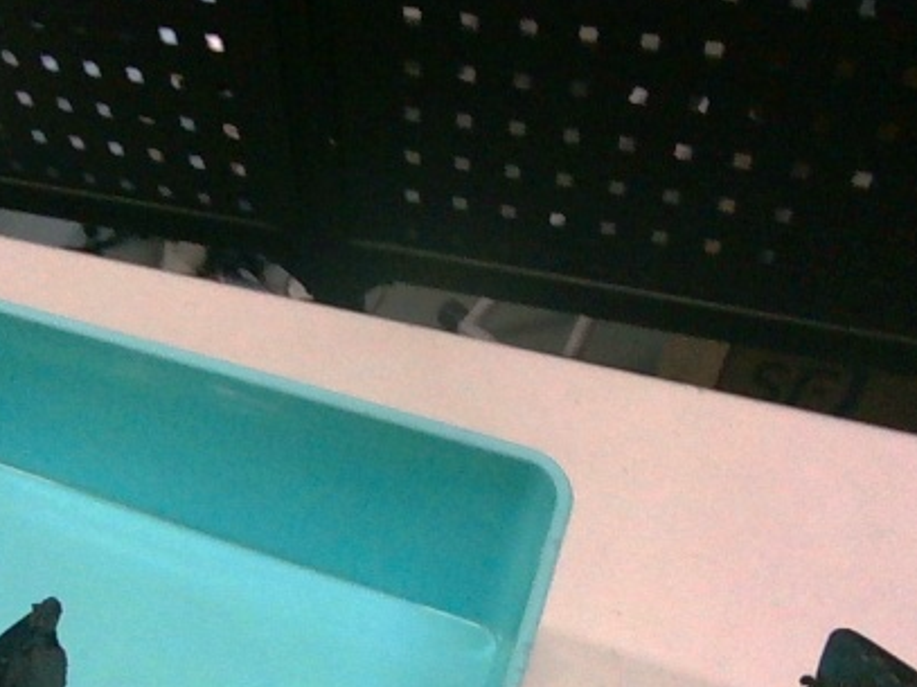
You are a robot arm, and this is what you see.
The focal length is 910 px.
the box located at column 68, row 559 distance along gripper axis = 0.201 metres
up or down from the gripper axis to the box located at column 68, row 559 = Down
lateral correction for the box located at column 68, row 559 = Left
